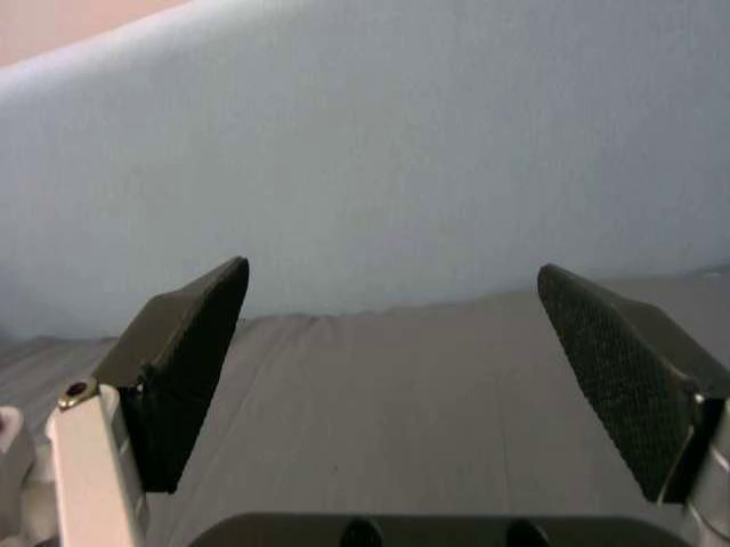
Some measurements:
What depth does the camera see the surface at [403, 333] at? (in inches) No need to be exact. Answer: About 19 inches from the camera.
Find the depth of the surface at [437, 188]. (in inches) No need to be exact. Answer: The surface at [437, 188] sits about 19 inches away.
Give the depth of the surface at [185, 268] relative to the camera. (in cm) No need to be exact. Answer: About 60 centimeters from the camera.
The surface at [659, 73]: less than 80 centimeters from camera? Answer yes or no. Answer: Yes.
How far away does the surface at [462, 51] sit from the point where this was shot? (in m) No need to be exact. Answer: I'd say 0.42 meters.
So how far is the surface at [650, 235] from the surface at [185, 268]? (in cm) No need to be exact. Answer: Straight line: 66 centimeters.
